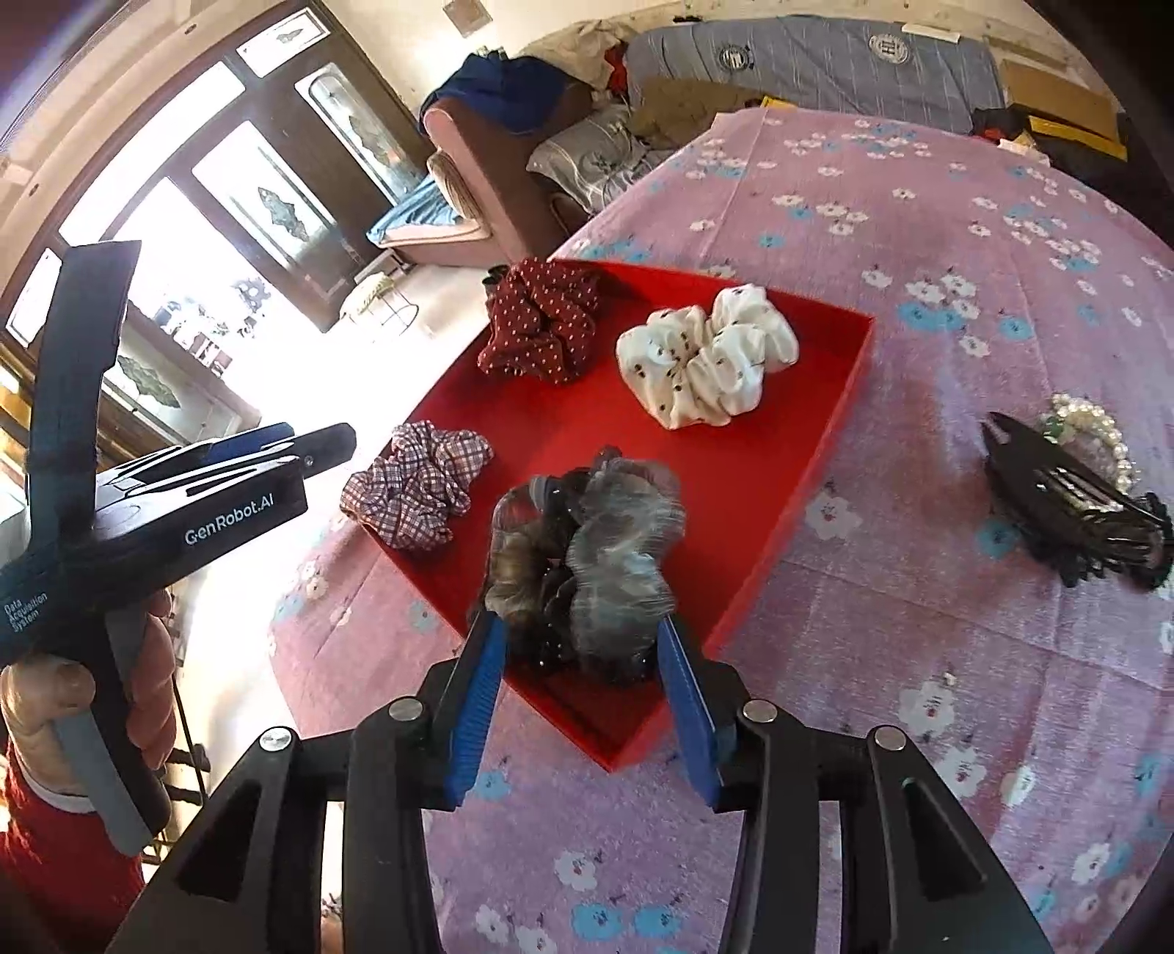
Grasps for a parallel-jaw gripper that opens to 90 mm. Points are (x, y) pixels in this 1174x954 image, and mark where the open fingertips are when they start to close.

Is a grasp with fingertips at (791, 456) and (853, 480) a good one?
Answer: Yes

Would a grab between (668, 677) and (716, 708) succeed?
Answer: No

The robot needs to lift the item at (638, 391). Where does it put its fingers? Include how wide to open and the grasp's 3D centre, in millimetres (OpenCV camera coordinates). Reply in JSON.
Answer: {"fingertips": [[618, 382], [769, 420]], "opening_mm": 90, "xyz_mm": [57, -56, 228]}

